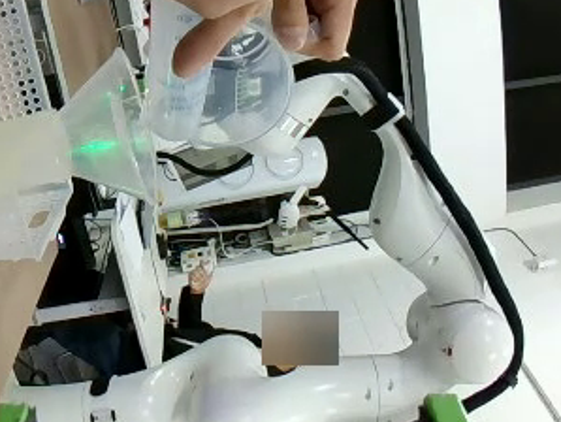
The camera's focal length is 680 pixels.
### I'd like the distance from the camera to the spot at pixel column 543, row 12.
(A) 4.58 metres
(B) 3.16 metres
A

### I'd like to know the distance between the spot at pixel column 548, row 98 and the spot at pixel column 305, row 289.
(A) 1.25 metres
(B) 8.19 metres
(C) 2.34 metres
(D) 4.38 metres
C

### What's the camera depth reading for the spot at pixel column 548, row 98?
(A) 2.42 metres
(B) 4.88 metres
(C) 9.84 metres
B

